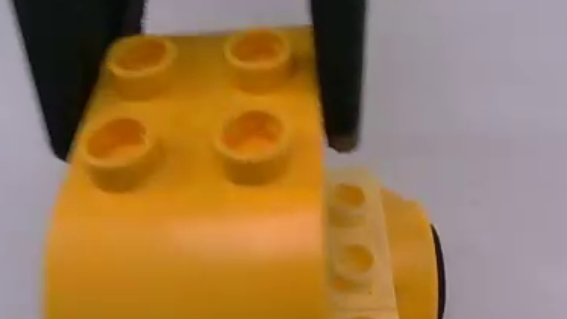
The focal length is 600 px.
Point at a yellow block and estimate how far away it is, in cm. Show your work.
Location: (185, 252)
Endpoints: (50, 231), (321, 221)
Apparent size = sqrt((321 - 50)^2 + (231 - 221)^2) = 271 px
Physical size ≈ 3.1 cm
Depth = focal length * physical size / apparent size = 600 * 3.1 / 271 = 6.9 cm
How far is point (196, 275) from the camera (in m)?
0.065
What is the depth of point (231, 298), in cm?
6.5
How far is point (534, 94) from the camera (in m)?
0.218
